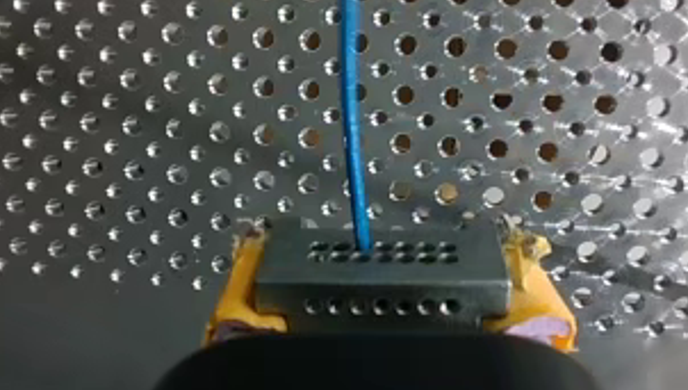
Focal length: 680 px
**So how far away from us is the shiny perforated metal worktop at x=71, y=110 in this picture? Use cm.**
~32.7cm

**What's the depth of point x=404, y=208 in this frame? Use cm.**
~30.6cm

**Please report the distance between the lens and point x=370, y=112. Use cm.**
~30.2cm

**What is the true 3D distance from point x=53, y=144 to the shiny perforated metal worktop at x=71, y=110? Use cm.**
~1.9cm

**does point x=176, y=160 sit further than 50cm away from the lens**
no

